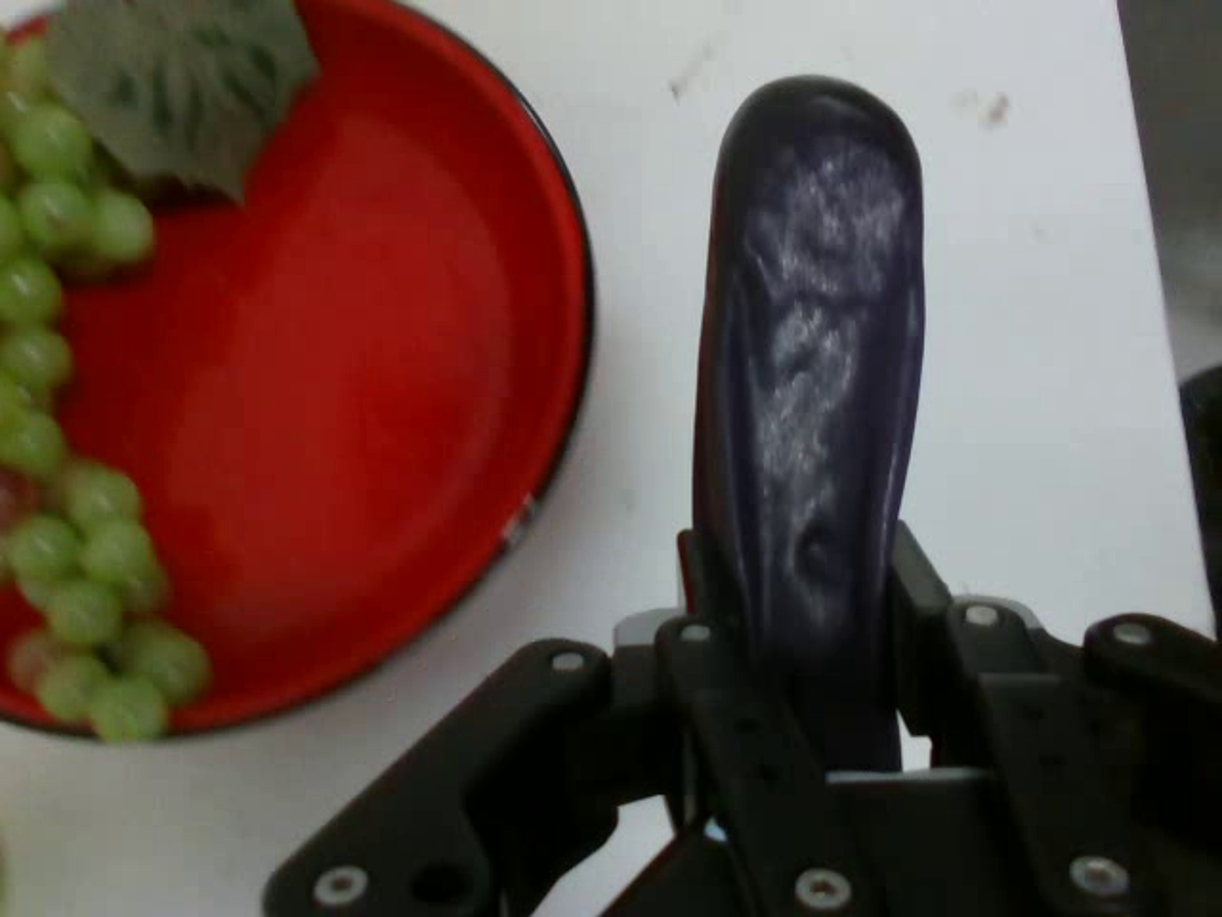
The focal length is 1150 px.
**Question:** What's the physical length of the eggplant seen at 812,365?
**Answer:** At full length, the eggplant seen at 812,365 measures close to 8.9 centimetres.

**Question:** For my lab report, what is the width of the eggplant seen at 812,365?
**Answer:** The width of the eggplant seen at 812,365 is 3.3 centimetres.

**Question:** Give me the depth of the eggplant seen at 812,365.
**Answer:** From where the picture was taken, the eggplant seen at 812,365 is about 17.0 centimetres away.

